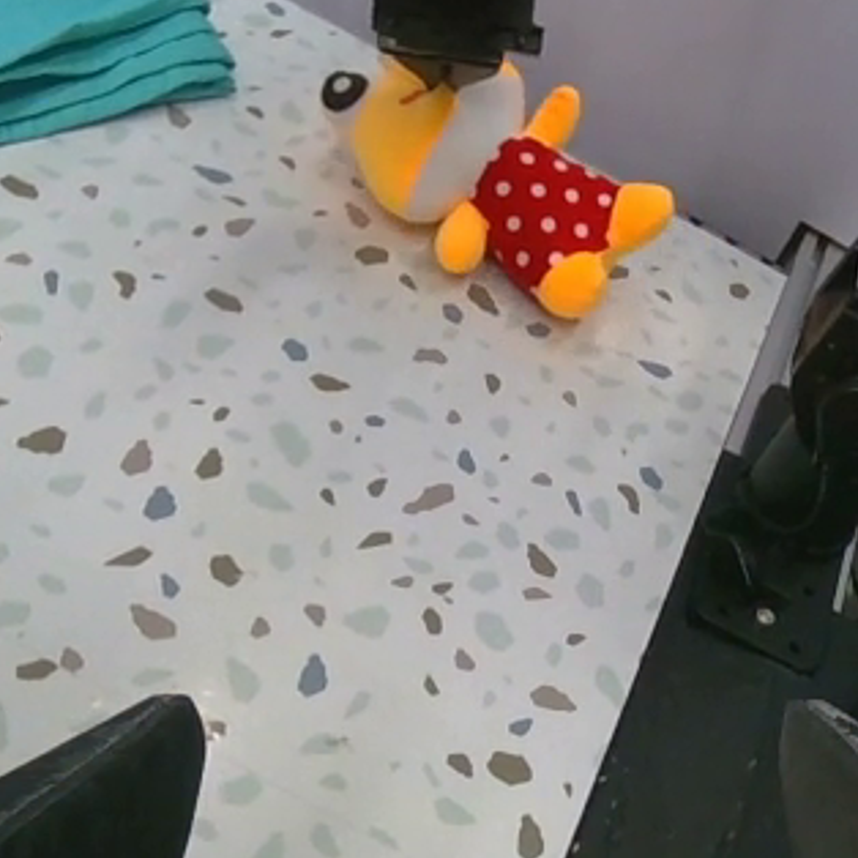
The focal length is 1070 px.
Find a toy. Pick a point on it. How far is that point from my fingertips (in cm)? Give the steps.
Where the fingertips would meet: at (488, 720), depth ≈ 14.8 cm
Toy: at (449, 154), depth ≈ 57.1 cm
Forward = object depth - fingertip depth = 57.1 - 14.8 = 42.3 cm
Right of the fingertips ≈ -4.4 cm
Down from the fingertips ≈ -23.4 cm
Distance = sqrt(forward^2 + right^2 + down^2) = sqrt(42.3^2 + (-4.4)^2 + (-23.4)^2) = 48.5 cm
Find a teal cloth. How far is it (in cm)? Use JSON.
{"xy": [4, 4], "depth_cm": 55.8}
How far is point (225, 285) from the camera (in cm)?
54.8
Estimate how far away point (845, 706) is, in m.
0.516
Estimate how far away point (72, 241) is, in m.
0.529
